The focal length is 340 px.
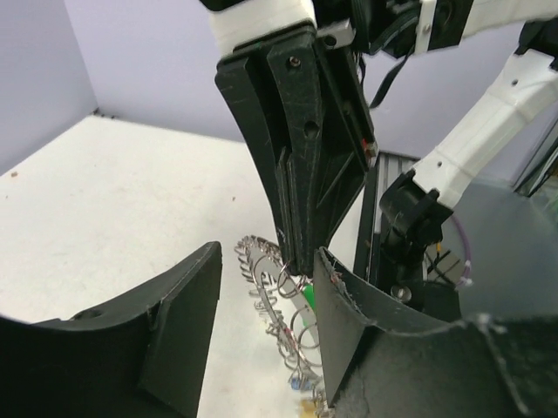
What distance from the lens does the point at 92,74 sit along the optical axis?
0.84 meters

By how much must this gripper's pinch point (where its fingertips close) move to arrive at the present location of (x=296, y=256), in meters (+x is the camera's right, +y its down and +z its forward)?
(0.015, 0.007, 0.037)

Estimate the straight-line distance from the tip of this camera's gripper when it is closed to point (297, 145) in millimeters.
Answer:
62

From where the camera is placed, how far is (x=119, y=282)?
0.50 meters

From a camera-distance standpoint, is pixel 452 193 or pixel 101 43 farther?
pixel 101 43

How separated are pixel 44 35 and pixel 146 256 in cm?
54.7

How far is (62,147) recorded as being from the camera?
746 millimetres

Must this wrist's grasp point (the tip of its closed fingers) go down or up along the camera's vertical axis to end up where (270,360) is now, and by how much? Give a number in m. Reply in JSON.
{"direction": "down", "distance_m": 0.170}

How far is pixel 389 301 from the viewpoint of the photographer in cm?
8.7

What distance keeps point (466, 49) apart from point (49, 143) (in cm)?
87.2

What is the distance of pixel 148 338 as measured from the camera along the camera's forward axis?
0.07 m

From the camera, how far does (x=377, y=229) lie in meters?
0.61

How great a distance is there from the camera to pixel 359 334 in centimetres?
6.4

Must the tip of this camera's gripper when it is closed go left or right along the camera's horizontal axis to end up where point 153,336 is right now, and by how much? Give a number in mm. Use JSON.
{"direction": "left", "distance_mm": 21}

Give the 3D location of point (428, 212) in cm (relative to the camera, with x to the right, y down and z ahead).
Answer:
(19.8, -0.1, 44.7)

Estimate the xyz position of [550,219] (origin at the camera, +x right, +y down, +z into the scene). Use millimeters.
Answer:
(525, 13, 650)

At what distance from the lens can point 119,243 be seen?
0.56 meters

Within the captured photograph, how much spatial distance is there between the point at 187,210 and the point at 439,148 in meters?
0.42

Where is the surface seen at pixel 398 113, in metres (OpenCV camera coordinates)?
(0.253, -0.207, 0.711)

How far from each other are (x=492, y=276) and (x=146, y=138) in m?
0.74

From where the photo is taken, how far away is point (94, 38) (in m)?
0.78

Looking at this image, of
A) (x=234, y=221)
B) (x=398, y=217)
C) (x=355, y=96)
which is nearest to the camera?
(x=355, y=96)

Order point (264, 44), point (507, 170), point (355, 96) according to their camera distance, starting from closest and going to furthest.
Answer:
point (264, 44)
point (355, 96)
point (507, 170)

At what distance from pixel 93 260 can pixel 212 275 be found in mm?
477

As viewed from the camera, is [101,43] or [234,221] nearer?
[234,221]

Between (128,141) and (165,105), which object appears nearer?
(128,141)

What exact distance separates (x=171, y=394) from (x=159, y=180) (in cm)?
63.6
